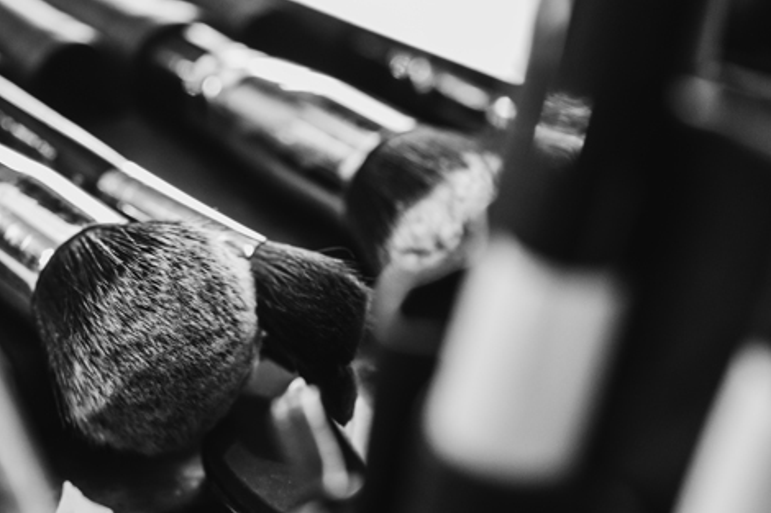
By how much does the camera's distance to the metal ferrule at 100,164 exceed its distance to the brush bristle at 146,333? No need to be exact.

6 cm

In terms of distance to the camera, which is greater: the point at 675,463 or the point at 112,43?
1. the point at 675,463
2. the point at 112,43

2.

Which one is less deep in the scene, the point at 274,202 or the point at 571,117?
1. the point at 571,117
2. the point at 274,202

1.

